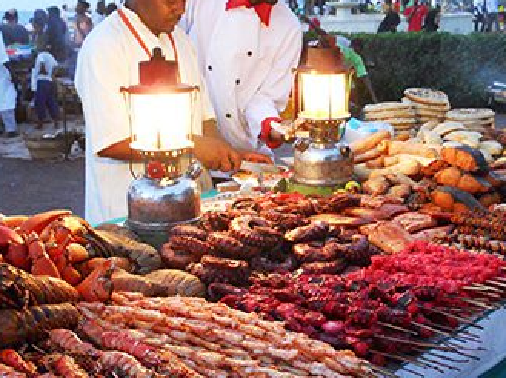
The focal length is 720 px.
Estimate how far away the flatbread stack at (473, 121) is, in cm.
491.0
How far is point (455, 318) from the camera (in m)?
2.172
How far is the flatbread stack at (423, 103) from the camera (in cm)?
519.1
